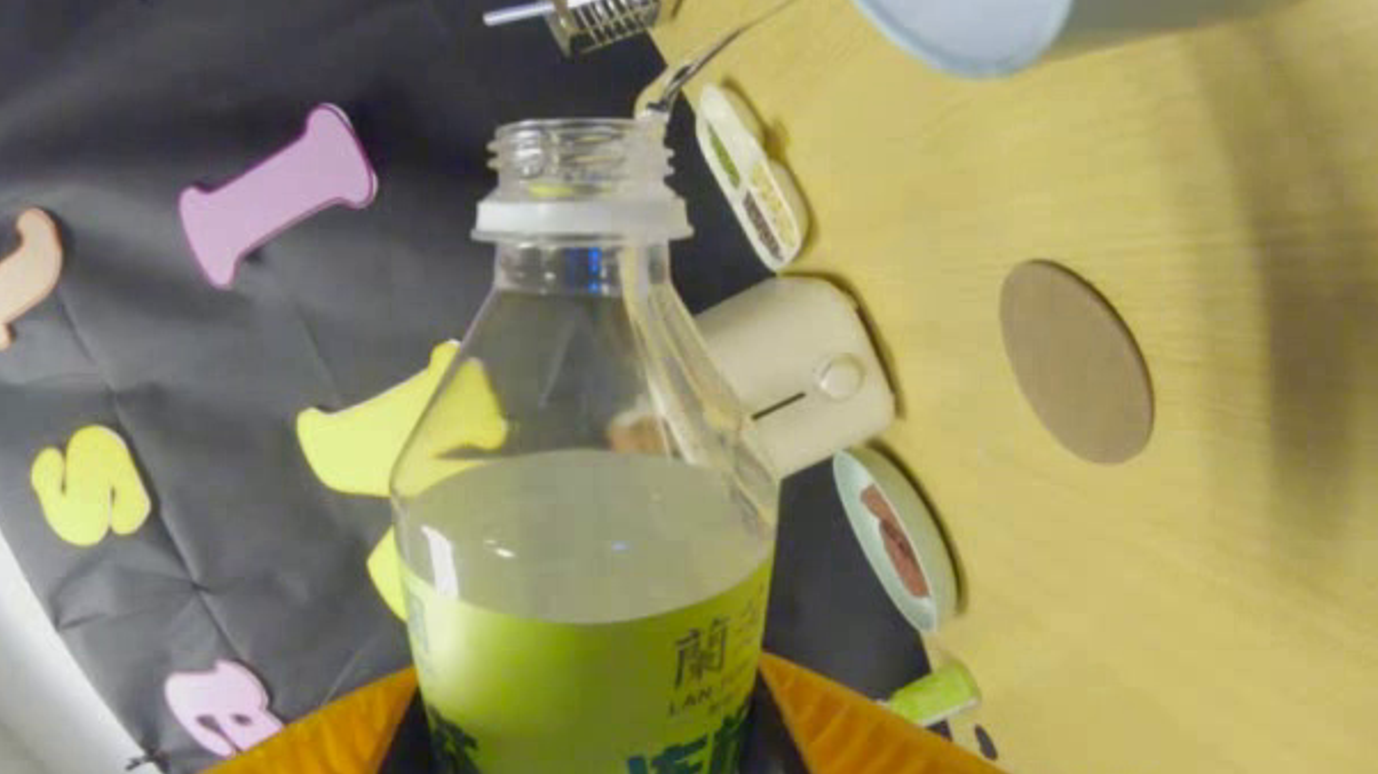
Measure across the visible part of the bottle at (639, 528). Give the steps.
Actual size ≈ 5.4 cm
Edge pixels: (401, 555), (774, 513)
Size in the image = √((774 - 401)² + (555 - 513)²) = 375 px
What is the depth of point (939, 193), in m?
0.319
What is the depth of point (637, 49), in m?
0.768
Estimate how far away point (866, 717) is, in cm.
10.4
